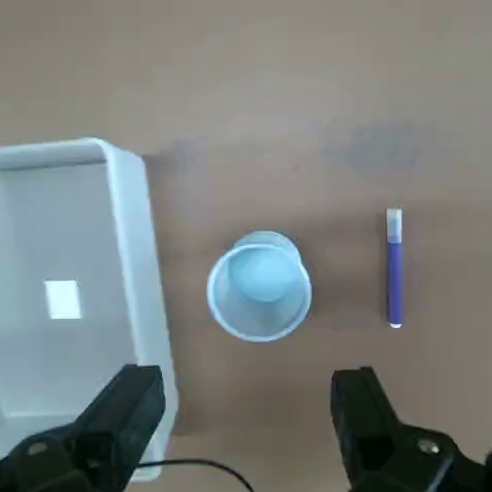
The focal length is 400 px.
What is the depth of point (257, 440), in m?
0.482
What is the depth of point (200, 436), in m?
0.483
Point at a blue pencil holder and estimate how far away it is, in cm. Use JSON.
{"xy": [259, 284], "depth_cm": 44.0}
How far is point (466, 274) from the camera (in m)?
0.437
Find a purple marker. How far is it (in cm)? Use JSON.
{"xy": [395, 270], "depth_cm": 43.0}
